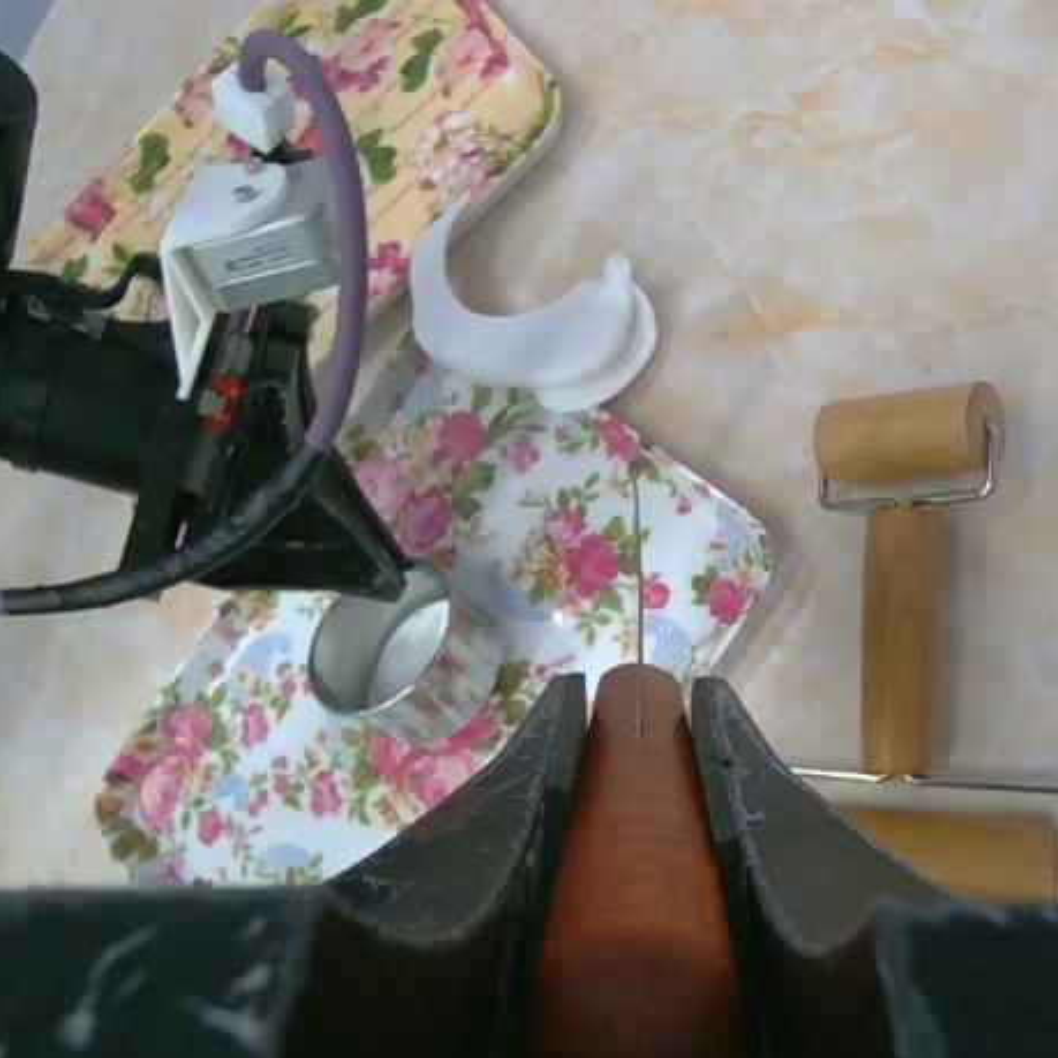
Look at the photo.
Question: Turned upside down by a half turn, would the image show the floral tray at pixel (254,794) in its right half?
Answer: Yes

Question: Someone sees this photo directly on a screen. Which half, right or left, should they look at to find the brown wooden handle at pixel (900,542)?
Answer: Right

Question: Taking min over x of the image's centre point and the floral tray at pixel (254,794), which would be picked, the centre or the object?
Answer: The object

